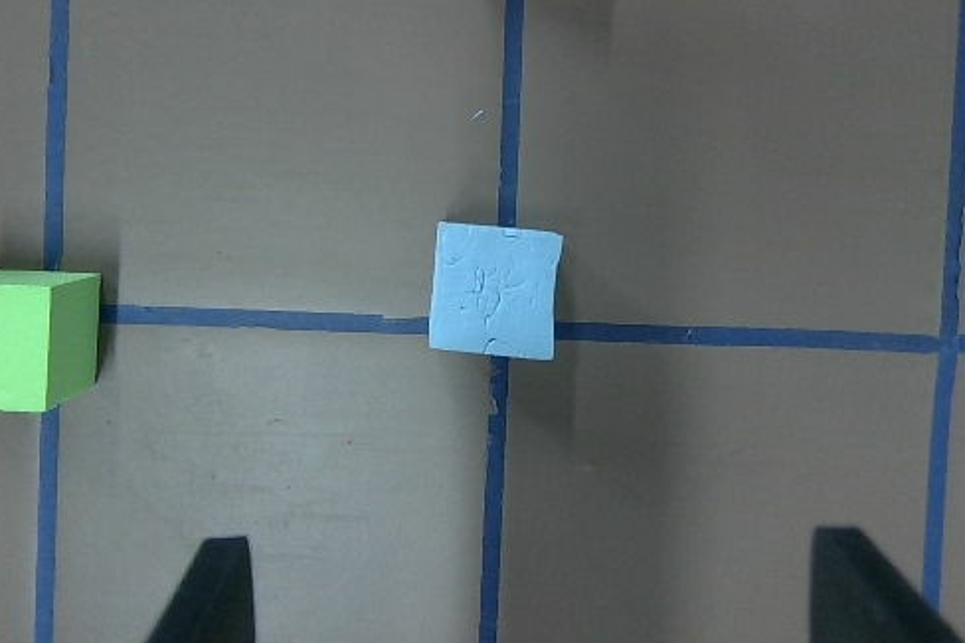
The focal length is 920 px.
forward reach from the fingertips to the blue block - 10.7 inches
